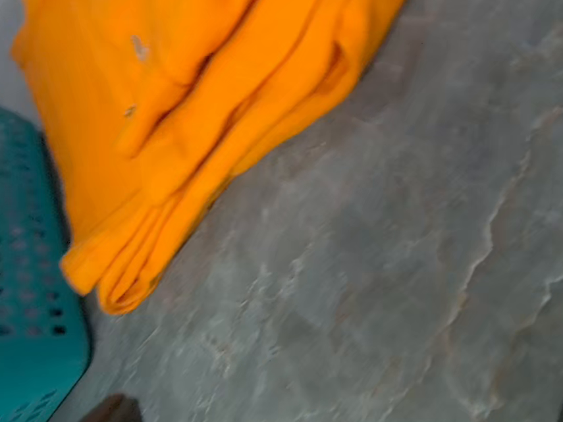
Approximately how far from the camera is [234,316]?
7.97 inches

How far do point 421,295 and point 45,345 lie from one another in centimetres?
20.5

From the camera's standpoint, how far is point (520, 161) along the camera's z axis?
0.126 metres

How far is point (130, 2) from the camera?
240mm

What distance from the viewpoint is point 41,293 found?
273mm

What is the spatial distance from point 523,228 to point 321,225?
0.075 meters

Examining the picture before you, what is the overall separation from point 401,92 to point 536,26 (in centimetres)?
4.8

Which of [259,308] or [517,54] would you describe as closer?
[517,54]

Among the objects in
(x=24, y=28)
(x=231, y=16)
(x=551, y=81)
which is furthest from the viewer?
(x=24, y=28)

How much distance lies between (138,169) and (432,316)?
14.9 centimetres

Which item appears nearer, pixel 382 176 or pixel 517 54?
pixel 517 54

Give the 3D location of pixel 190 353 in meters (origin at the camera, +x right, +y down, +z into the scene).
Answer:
(-0.040, 0.061, 0.219)

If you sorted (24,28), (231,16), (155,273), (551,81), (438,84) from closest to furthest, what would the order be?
(551,81) < (438,84) < (231,16) < (155,273) < (24,28)

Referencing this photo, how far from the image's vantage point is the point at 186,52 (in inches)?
7.46

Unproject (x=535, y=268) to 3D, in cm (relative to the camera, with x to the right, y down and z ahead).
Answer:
(7.4, 1.6, 12.1)

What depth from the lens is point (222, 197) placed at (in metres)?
0.215

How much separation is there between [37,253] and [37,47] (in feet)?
0.471

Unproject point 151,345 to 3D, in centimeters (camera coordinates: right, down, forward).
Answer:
(-6.4, 6.2, 24.0)

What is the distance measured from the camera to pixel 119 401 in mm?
99

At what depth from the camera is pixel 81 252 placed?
237mm

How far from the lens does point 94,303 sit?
282 millimetres

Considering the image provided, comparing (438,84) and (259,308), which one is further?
(259,308)

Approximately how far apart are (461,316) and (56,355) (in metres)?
0.216
